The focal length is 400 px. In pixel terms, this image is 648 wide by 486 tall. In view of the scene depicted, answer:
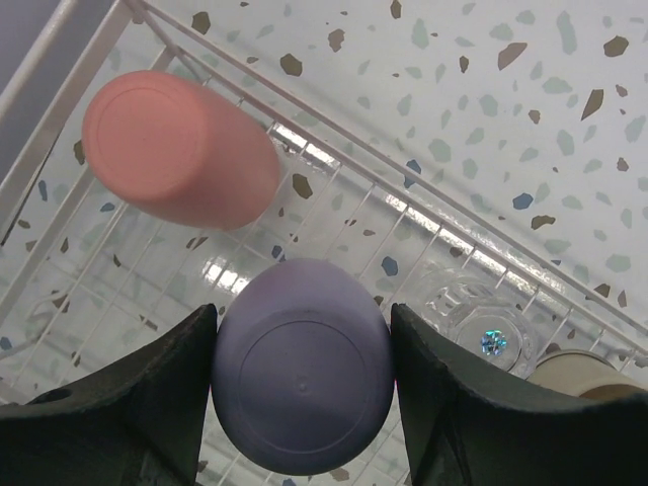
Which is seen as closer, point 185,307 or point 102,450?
point 102,450

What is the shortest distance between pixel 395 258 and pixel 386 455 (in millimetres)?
159

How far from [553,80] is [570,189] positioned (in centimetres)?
8.4

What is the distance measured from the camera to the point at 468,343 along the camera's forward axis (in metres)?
0.192

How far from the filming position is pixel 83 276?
1.011 ft

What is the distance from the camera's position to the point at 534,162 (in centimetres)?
30.1

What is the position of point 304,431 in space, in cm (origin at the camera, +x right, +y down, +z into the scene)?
(-0.8, 5.3, 11.3)

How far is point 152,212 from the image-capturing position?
172 millimetres

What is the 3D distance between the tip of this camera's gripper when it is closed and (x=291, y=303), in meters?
0.035

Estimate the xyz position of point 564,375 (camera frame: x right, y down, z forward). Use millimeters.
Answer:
(143, 79, 239)

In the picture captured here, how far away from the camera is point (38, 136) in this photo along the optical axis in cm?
19.5

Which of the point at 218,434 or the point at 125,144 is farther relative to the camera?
the point at 218,434

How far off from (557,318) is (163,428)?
309mm

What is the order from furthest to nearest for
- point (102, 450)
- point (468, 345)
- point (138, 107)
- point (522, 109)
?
point (522, 109)
point (468, 345)
point (138, 107)
point (102, 450)

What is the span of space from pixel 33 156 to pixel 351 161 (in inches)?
7.75

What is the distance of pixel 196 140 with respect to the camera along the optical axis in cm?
15.4

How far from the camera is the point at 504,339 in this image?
0.193 meters

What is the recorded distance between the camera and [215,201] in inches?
7.16

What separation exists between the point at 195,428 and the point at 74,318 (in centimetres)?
25.9

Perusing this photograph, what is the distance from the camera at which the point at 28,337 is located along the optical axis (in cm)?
31.2

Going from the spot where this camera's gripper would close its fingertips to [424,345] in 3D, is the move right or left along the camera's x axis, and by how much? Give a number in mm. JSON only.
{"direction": "right", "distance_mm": 32}

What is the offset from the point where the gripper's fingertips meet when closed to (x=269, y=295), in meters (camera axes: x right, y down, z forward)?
(-0.010, -0.010, -0.030)

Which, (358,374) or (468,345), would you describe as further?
(468,345)

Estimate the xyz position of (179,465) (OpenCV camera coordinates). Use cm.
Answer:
(-3.8, 5.5, 9.9)

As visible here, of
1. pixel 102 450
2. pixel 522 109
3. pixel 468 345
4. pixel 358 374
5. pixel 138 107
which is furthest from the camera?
pixel 522 109

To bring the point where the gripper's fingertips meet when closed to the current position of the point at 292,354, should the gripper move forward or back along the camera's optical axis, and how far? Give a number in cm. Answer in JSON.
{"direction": "back", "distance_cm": 3.6}

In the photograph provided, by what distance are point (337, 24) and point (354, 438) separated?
0.288m
